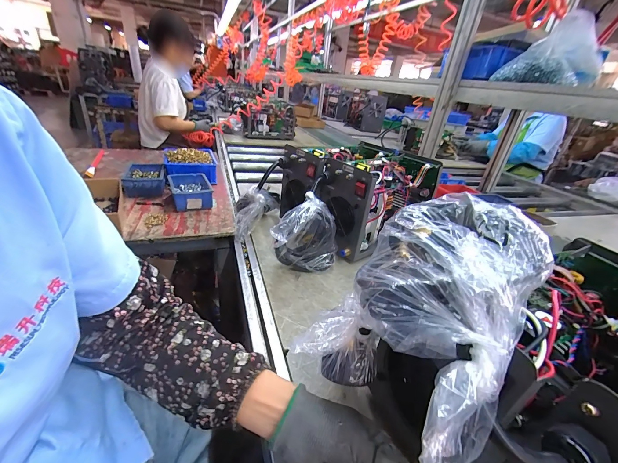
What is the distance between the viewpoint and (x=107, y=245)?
0.269 m

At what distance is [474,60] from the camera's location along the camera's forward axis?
2.759ft

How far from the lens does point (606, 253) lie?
338mm

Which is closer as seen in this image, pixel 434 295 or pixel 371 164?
pixel 434 295

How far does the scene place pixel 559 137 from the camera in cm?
167.2

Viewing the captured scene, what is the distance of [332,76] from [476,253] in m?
1.922

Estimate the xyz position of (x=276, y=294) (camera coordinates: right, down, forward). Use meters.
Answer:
(-0.060, 0.115, 0.504)

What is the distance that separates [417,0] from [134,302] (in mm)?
2071

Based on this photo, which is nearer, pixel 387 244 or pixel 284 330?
pixel 387 244

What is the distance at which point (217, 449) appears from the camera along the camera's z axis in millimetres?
609

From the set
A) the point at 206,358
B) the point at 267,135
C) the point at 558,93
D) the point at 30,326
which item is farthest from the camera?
the point at 267,135

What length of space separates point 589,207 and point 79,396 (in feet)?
6.173

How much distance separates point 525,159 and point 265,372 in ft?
7.099

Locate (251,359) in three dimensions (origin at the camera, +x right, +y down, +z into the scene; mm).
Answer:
(-62, 137, 297)

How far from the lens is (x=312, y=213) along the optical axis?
522 millimetres

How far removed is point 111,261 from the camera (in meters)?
0.271

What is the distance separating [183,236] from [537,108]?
2.920 ft

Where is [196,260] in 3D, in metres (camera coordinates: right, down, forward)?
(-0.463, 0.121, 1.142)

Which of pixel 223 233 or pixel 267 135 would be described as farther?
pixel 267 135

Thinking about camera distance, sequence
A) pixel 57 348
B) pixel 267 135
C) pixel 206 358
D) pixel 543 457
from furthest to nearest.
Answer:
pixel 267 135 > pixel 206 358 > pixel 57 348 > pixel 543 457

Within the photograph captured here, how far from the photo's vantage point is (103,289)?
0.871 ft

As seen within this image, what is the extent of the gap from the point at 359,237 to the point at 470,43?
2.370 feet

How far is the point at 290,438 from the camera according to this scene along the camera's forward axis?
0.837 feet
